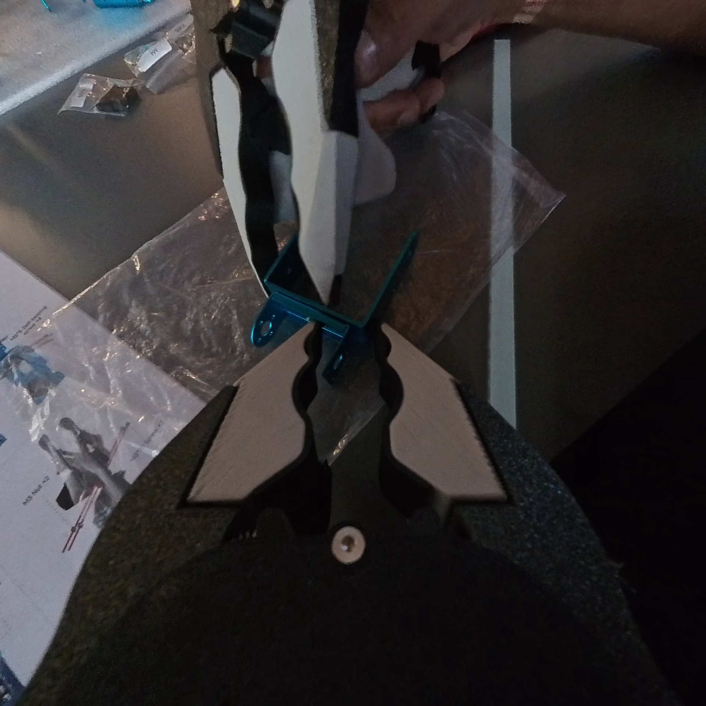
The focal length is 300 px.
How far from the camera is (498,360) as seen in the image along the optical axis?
5.93 inches

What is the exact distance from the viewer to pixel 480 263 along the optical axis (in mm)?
169

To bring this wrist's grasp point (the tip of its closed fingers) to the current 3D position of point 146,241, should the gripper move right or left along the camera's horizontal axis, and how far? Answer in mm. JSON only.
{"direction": "left", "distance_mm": 133}

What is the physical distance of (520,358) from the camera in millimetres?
150

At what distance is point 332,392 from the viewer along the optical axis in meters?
0.151

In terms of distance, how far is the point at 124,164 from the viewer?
21.3cm

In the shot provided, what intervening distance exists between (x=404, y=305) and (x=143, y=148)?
227mm

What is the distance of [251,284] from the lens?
0.573ft

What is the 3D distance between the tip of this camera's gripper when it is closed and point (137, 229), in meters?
0.161

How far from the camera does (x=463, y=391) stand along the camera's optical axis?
3.61 inches

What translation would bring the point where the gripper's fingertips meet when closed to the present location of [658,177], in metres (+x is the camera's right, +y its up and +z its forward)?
(0.185, 0.092, 0.026)

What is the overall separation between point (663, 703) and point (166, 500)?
0.085 meters

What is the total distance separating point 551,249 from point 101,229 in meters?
0.281

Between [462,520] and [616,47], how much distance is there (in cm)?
34.8

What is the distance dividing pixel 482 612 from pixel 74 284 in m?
0.249

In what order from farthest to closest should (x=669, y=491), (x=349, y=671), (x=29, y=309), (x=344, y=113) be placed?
(x=29, y=309) → (x=669, y=491) → (x=344, y=113) → (x=349, y=671)

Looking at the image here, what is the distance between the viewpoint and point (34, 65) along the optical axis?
0.832 ft

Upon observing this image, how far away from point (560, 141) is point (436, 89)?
0.092 meters

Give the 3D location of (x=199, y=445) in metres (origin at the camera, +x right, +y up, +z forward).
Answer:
(-0.038, -0.023, 0.074)

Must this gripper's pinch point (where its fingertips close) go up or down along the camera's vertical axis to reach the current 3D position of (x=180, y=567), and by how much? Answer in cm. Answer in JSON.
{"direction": "down", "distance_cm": 5.0}

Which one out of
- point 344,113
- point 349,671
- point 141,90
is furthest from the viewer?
point 141,90

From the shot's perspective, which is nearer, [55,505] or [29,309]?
[55,505]

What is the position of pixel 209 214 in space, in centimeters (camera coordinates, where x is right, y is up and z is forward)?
(-9.4, 9.1, 19.4)

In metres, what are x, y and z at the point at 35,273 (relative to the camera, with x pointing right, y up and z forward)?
(-0.201, 0.050, 0.187)

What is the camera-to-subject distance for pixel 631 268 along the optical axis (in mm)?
162

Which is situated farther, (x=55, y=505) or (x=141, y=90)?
(x=141, y=90)

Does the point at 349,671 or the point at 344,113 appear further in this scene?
the point at 344,113
